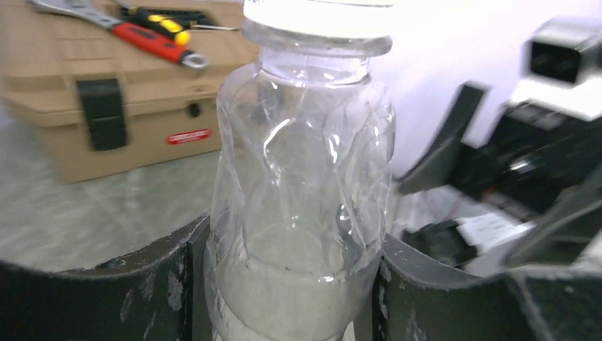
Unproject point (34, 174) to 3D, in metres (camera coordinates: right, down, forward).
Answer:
(-0.425, 0.003, 0.485)

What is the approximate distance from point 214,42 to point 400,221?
1.626 ft

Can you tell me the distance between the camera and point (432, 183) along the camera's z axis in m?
0.289

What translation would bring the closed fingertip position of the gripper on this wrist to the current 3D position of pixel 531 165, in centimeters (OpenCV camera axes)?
(19.9, -2.3, 10.3)

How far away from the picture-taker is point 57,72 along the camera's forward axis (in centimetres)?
35.5

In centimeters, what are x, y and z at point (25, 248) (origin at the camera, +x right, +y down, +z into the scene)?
(-37.4, 10.3, 41.3)

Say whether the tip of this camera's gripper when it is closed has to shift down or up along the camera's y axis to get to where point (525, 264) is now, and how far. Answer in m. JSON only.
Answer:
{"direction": "down", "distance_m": 0.045}

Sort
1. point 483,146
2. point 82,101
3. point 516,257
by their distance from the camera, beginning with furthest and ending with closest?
point 82,101, point 483,146, point 516,257

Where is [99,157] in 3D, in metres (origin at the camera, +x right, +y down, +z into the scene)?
(-0.309, -0.023, 0.468)

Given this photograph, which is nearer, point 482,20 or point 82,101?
point 82,101

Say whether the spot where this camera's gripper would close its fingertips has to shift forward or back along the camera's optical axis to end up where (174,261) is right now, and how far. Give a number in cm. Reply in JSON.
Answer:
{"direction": "back", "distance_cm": 6.9}

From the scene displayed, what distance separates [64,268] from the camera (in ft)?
1.343

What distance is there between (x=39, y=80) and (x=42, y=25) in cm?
10.0

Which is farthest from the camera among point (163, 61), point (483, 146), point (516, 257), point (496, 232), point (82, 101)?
point (496, 232)

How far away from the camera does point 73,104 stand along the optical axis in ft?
1.207

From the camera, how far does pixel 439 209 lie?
0.696 metres

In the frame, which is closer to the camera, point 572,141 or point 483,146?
point 572,141

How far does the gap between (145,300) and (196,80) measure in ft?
1.441

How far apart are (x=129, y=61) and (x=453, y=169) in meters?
0.415

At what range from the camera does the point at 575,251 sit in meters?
0.219

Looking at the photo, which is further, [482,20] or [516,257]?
[482,20]

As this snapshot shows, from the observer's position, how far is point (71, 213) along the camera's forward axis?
461mm

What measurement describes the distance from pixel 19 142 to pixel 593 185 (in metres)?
0.742

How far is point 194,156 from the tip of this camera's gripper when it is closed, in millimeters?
499

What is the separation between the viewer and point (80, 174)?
47.7cm

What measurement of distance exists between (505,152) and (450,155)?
45mm

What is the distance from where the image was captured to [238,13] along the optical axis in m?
0.583
